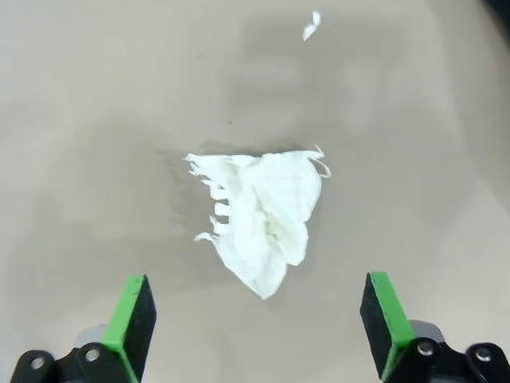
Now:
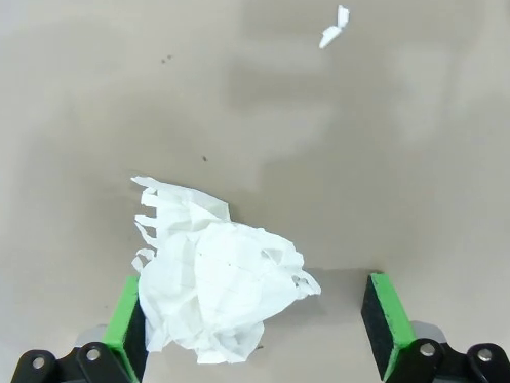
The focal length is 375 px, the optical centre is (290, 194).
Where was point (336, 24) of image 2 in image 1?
[312, 23]
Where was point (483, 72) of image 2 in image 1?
[413, 44]
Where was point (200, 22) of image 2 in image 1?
[221, 30]
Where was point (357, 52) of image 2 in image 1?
[327, 41]
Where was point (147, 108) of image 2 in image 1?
[186, 91]
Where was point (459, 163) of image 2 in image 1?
[406, 108]
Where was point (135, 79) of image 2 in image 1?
[177, 72]
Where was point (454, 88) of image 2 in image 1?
[394, 57]
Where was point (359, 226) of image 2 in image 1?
[343, 160]
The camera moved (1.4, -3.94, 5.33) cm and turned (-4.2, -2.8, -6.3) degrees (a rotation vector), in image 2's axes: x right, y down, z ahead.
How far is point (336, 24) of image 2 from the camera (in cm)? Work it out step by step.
Match in image 1: (312, 23)
Lens distortion: too large to triangulate
Depth by eye ≈ 11.0 cm
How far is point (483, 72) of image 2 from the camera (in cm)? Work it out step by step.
Match in image 1: (413, 44)
Lens distortion: too large to triangulate
Depth by eye ≈ 11.1 cm
